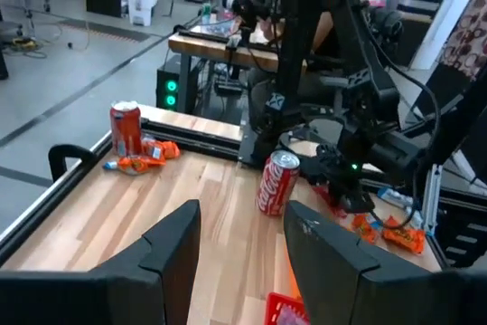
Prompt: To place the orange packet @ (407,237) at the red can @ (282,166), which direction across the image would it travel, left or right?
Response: left

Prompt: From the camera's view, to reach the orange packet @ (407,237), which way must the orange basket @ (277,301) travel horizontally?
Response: right

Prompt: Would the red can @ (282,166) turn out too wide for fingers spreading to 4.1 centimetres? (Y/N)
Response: Y

